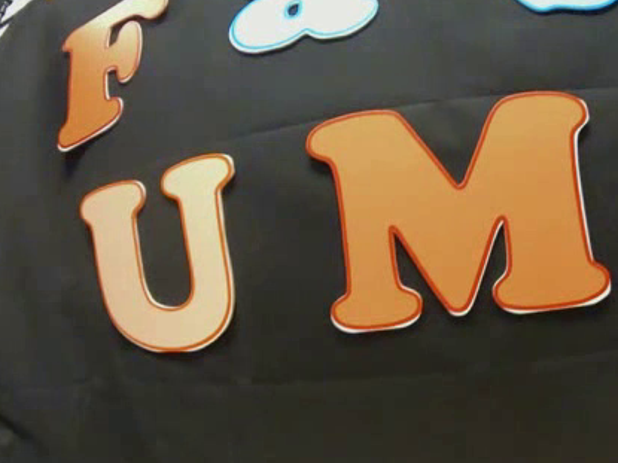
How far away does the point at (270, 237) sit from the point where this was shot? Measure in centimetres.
67.0 centimetres.
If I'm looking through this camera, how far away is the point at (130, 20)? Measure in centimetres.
82.4 centimetres.
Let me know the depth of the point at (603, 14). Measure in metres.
0.536 metres.
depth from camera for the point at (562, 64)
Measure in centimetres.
55.4 centimetres.
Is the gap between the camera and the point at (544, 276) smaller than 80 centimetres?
Yes.
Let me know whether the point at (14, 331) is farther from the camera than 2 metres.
No.
